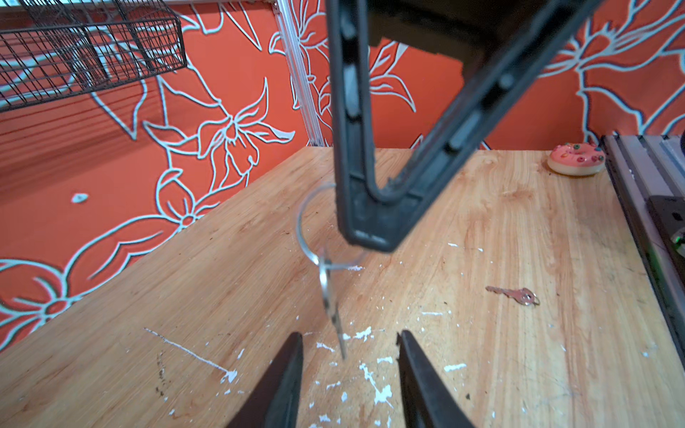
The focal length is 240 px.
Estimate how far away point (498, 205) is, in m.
0.370
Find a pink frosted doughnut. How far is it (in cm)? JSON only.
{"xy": [576, 159], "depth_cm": 37.1}
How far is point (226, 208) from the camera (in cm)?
56.0
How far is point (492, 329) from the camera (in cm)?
23.3
